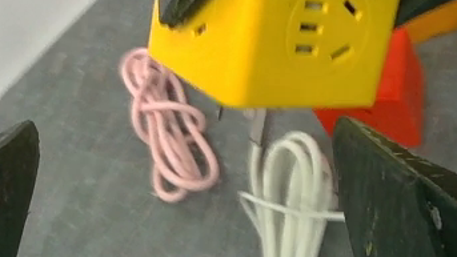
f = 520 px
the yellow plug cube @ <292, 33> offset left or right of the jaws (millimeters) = 30 to the right
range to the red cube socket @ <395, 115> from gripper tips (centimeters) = 21.9
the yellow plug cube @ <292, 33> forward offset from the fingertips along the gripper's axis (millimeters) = 19
